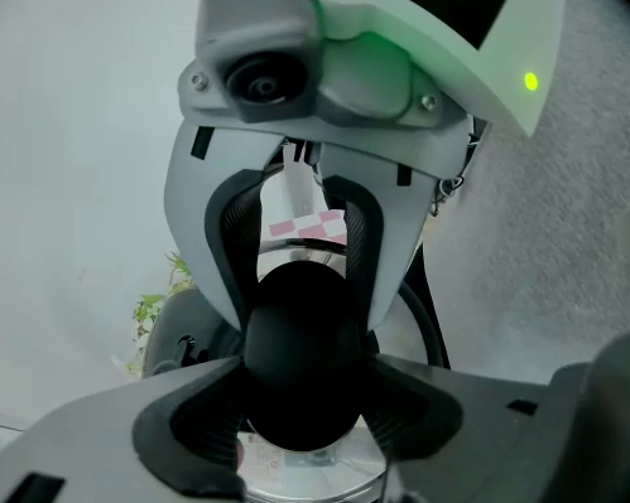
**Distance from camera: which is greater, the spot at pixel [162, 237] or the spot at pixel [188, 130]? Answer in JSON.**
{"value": "spot at pixel [162, 237]"}

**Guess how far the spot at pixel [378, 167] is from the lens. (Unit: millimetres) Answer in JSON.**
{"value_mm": 78}

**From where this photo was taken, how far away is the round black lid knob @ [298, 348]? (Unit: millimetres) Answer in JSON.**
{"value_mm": 78}

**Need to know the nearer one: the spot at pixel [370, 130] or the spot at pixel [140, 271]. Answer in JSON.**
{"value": "spot at pixel [370, 130]"}

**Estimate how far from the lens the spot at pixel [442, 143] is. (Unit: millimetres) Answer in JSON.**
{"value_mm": 69}

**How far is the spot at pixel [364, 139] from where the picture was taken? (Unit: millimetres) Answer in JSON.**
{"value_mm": 69}

